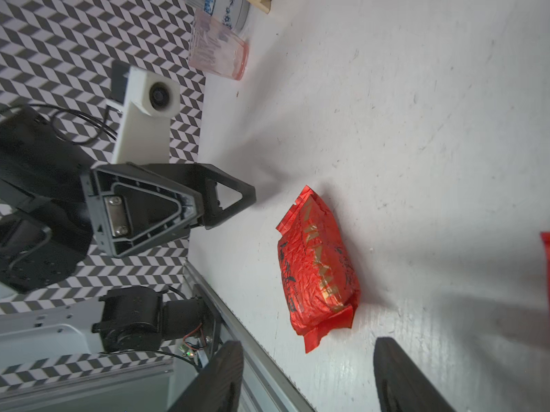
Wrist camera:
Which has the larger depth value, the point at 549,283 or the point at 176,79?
The point at 176,79
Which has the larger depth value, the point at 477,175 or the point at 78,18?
The point at 78,18
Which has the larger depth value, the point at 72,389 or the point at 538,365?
The point at 72,389
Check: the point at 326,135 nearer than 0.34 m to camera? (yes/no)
Yes
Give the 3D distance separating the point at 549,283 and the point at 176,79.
0.786 m
